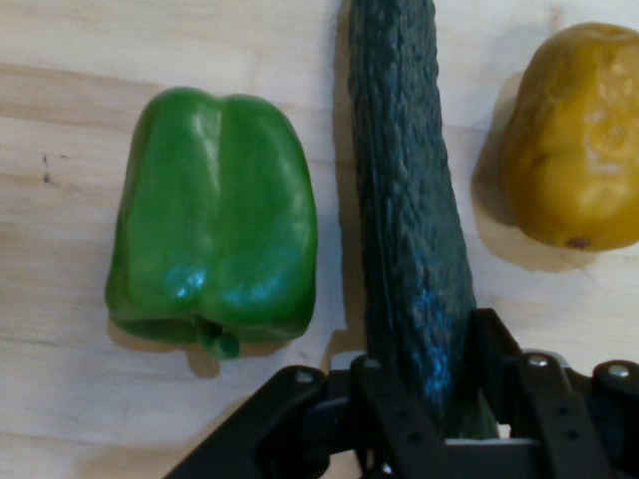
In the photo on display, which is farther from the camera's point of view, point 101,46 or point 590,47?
point 101,46

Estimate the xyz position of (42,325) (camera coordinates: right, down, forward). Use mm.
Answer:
(-101, 32, 224)

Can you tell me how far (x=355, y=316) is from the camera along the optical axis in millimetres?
235

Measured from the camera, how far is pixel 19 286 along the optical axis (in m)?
0.228

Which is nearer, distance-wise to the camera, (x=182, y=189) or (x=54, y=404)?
(x=182, y=189)

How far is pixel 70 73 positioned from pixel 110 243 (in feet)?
0.251

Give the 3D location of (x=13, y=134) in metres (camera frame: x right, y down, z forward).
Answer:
(-0.122, -0.042, 0.245)

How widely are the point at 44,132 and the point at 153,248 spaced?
10.6cm

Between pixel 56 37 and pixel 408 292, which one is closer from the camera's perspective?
pixel 408 292

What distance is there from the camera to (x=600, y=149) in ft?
0.679

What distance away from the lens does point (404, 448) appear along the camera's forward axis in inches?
3.96

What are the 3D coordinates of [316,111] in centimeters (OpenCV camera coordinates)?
(-0.1, -5.5, 25.9)

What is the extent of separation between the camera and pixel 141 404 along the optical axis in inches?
8.65

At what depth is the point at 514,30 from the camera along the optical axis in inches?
10.97

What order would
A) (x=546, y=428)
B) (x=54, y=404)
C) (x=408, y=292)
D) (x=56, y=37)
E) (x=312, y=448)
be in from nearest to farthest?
(x=546, y=428) → (x=312, y=448) → (x=408, y=292) → (x=54, y=404) → (x=56, y=37)

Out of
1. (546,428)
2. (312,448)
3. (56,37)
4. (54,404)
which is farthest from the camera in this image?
(56,37)

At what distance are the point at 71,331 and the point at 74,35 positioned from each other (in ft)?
0.414

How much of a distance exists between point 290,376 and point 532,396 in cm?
5.0

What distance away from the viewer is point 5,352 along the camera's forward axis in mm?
221

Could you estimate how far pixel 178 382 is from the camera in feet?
0.731

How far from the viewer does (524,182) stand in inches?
8.63

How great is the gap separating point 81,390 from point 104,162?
3.49 inches

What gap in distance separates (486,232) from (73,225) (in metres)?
0.164
